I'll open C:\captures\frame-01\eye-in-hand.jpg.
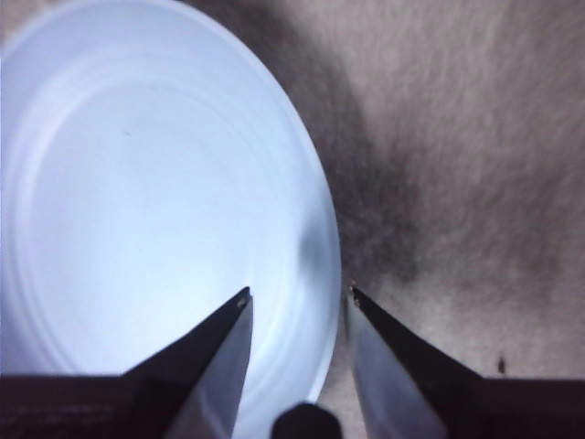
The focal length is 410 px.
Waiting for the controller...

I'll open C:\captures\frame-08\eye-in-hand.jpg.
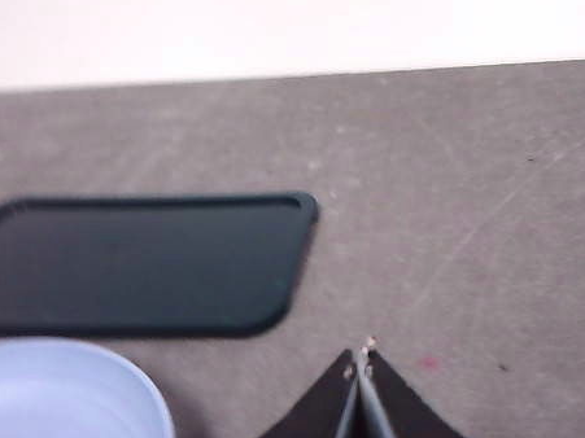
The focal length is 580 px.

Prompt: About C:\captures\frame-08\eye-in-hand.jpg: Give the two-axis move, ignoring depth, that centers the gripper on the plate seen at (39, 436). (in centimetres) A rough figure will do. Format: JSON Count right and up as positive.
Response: {"right_cm": -16, "up_cm": -11}

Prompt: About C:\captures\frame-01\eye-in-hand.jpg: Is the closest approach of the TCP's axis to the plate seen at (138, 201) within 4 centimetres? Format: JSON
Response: {"answer": false}

